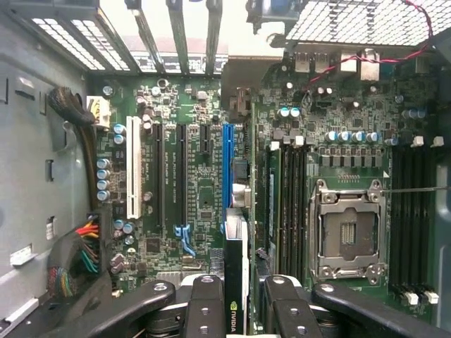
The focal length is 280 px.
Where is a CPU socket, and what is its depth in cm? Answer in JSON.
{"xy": [347, 218], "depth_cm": 26.2}
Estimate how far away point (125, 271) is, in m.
0.247
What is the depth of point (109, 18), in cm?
14.9
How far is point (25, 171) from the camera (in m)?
0.158
